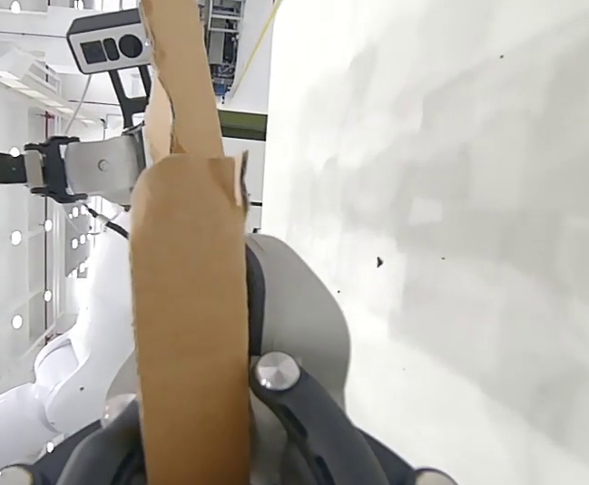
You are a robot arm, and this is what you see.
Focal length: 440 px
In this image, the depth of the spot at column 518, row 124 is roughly 18.7 cm.
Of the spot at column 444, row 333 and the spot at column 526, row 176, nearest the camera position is the spot at column 526, row 176.
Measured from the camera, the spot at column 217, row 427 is 7.8 cm away.
